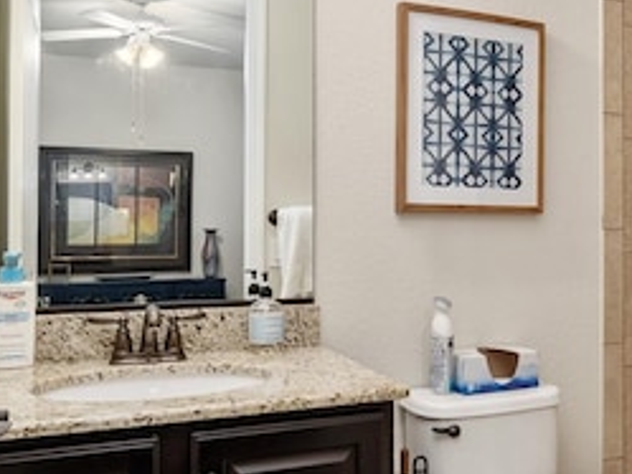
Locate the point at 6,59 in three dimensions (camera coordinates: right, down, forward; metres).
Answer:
(-0.65, -0.39, 1.78)

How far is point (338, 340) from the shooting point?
1.96 metres

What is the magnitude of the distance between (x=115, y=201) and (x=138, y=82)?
0.93 feet

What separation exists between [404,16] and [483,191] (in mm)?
520

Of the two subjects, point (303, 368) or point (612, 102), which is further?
point (612, 102)

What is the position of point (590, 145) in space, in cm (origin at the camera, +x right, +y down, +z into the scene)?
(83, -28, 216)

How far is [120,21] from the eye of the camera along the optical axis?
1861mm

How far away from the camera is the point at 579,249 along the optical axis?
216 cm

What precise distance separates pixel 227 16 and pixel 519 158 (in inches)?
34.3

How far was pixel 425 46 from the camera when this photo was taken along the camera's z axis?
79.3 inches

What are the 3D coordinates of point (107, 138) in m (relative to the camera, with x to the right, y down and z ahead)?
(-0.46, -0.23, 1.85)

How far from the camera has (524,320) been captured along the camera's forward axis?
2.11 metres

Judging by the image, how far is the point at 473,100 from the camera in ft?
6.74

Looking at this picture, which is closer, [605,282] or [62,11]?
[62,11]

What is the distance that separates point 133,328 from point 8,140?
0.49m

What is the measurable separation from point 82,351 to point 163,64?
69 cm

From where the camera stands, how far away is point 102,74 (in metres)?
1.85

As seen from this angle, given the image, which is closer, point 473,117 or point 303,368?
point 303,368

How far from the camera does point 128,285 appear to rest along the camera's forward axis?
6.11ft

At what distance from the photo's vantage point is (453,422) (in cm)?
183

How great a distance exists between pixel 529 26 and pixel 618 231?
2.20ft
